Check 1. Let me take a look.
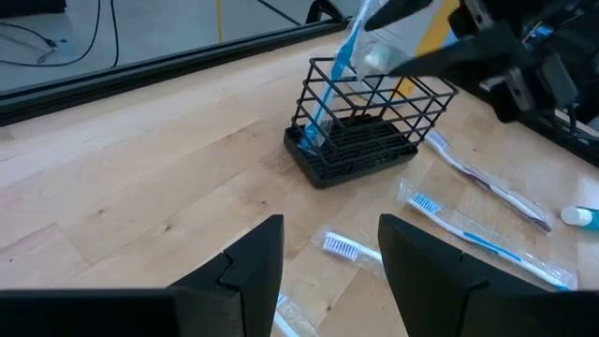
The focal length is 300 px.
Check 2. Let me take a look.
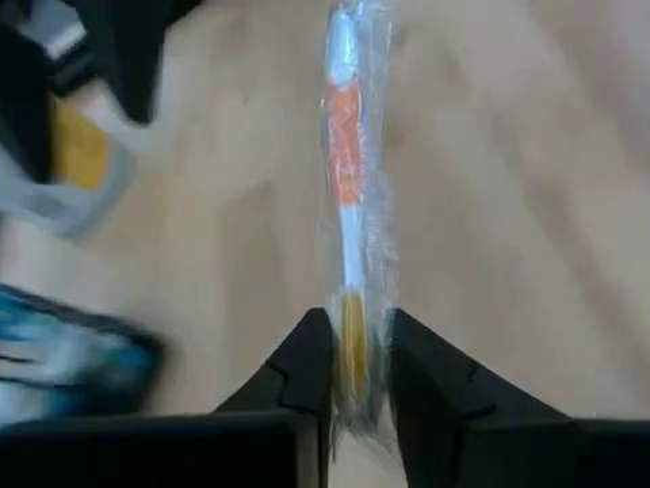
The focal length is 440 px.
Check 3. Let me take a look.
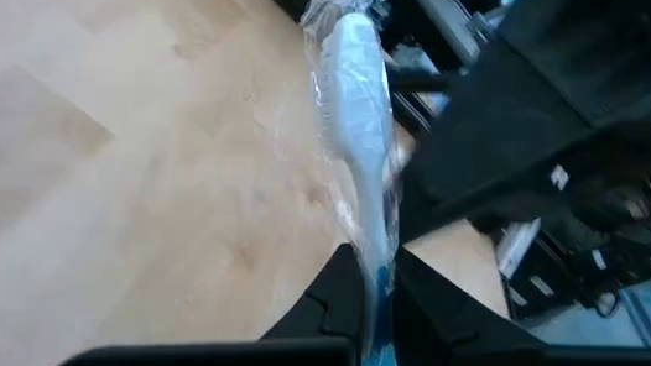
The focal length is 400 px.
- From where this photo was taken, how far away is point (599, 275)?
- about 0.595 m
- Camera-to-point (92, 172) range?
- about 0.177 m
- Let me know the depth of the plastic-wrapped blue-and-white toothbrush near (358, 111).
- about 0.092 m
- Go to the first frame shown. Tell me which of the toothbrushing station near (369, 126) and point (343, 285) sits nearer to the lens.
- point (343, 285)
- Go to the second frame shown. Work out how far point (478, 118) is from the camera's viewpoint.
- about 0.251 m
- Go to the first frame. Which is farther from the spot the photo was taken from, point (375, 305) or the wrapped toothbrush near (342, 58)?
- the wrapped toothbrush near (342, 58)
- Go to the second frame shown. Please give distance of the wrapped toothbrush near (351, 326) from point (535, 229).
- about 0.149 m
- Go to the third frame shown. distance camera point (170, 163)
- about 0.210 m
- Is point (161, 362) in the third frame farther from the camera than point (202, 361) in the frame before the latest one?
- no
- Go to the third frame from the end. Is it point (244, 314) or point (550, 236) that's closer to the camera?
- point (244, 314)
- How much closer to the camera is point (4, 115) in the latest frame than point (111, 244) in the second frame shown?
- 0.194 m
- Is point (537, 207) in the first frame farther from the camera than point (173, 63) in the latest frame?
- yes
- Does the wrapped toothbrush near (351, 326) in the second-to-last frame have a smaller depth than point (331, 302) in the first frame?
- yes
